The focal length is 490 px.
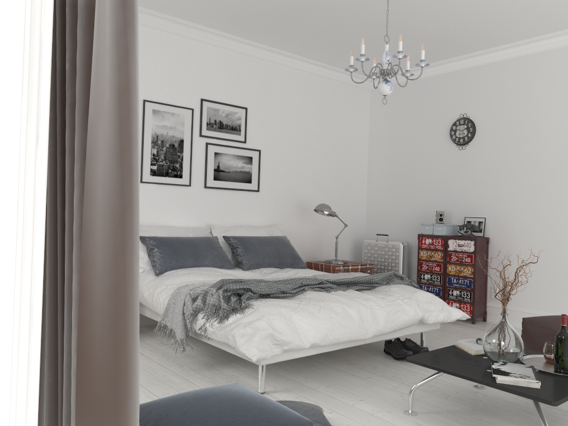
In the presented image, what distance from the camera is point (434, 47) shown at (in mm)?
5477

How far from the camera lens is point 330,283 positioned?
3.91 m

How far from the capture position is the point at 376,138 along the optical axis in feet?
22.2

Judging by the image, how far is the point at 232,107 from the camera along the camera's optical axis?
5430 millimetres

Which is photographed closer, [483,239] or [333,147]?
[483,239]

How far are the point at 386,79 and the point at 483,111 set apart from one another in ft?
8.64

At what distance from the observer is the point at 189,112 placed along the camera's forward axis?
5100mm

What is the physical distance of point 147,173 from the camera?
4824 mm

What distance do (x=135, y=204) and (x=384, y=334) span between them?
119 inches

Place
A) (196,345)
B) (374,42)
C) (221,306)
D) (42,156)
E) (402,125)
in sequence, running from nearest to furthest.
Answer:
(42,156) → (221,306) → (196,345) → (374,42) → (402,125)

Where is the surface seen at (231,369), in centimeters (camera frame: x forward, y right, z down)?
(348, -37, 110)

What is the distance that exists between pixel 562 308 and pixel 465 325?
94 centimetres

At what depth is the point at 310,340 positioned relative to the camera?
9.98ft

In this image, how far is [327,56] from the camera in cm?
591

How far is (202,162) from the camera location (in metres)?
5.22

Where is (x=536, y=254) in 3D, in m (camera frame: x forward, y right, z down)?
(5.08, 2.61, 0.43)

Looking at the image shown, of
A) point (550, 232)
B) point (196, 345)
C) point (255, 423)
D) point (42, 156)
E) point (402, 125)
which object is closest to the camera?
point (42, 156)

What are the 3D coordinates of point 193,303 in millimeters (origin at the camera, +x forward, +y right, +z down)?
(3479, -638, 638)

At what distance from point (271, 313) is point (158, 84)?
2.90m

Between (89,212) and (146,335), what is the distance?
3902 mm

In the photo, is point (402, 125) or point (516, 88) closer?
point (516, 88)

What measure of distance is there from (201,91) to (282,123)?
1.12 metres

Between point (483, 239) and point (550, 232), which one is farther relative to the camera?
point (483, 239)
